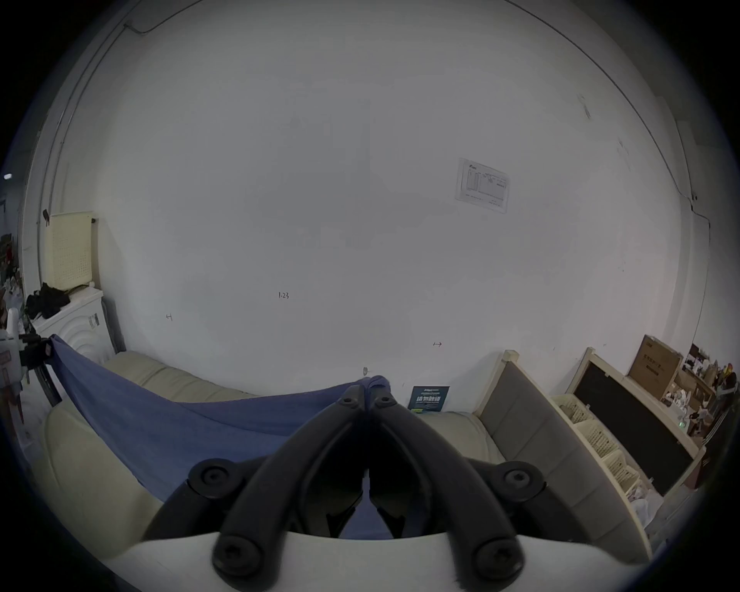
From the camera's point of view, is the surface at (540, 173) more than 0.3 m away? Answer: Yes.
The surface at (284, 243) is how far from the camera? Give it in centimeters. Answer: 71.5 cm.
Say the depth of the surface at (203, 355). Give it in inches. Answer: 33.1 in.
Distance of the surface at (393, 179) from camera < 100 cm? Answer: Yes.
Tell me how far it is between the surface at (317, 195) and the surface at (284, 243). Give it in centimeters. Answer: 20.2 cm.
